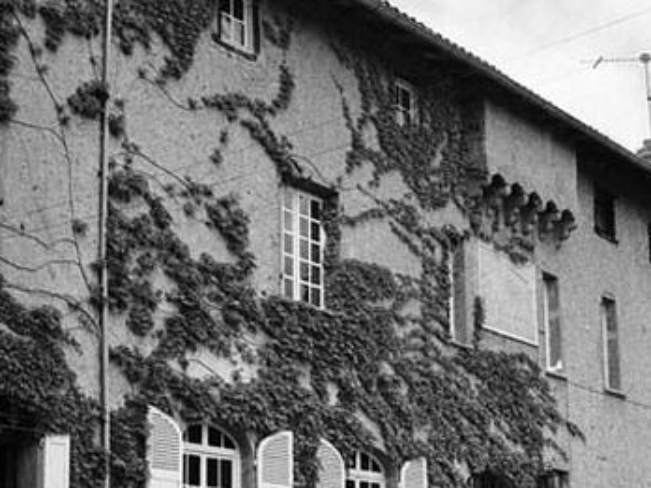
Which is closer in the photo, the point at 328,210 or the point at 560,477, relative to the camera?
the point at 328,210

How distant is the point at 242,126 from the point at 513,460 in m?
6.48

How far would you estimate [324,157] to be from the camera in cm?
1778

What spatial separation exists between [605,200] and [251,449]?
10636 mm

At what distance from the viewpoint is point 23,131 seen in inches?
539

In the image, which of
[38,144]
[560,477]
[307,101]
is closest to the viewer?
[38,144]

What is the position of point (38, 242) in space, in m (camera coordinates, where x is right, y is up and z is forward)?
(-2.62, 0.02, 13.52)

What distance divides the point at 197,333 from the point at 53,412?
230 cm

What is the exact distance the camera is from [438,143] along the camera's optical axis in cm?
2014

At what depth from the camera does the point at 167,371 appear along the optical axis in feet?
48.0

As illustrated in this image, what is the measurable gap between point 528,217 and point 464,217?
1.64m

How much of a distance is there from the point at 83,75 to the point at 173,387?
3.17m

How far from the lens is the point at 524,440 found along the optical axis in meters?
20.4

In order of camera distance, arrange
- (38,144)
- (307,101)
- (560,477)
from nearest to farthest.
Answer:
(38,144)
(307,101)
(560,477)

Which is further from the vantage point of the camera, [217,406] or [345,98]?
[345,98]

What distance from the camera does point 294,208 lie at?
676 inches

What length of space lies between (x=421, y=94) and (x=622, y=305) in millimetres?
6056

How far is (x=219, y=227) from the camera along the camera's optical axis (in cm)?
1573

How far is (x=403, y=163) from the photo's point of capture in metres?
19.3

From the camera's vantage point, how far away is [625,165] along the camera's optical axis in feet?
79.6

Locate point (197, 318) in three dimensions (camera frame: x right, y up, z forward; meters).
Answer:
(-1.31, -0.76, 15.13)

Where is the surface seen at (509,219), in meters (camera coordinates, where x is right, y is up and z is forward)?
(2.62, 0.34, 21.20)

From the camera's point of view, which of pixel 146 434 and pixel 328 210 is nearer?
pixel 146 434
